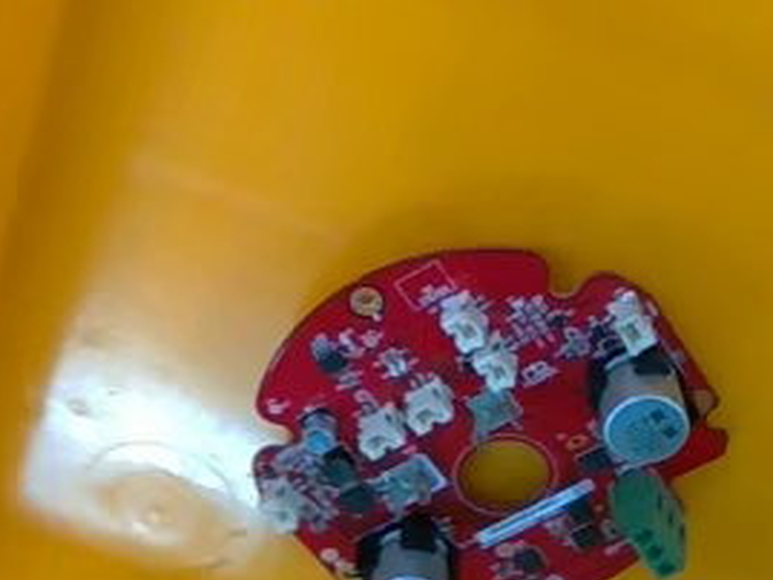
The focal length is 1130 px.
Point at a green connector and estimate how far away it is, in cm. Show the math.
Pixel: (645, 509)
Opposite edges: (622, 474), (682, 564)
Span in pixels = √((682 - 622)² + (564 - 474)²) = 108 px
True span ≈ 2.1 cm
Depth = focal length × true span / span in pixels = 1130 × 2.1 / 108 = 22.0 cm
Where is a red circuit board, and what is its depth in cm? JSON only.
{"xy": [380, 337], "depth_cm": 21.9}
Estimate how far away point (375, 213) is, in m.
0.23
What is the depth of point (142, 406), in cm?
24.3
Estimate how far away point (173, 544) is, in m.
0.25
